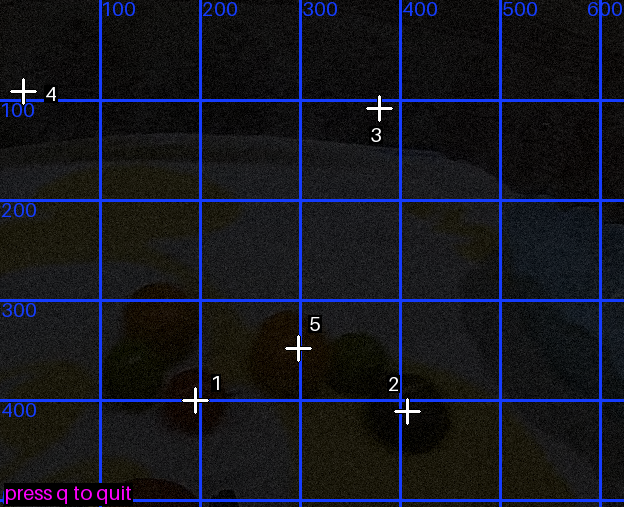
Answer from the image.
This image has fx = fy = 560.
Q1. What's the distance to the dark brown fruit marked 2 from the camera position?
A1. It's 24.0 cm away.

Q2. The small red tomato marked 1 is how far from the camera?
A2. Estimated at 22.2 cm.

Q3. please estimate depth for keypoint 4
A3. Estimated at 46.0 cm.

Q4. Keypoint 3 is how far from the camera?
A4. It's about 63.5 cm away.

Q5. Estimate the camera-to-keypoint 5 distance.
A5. About 25.3 cm from the camera.

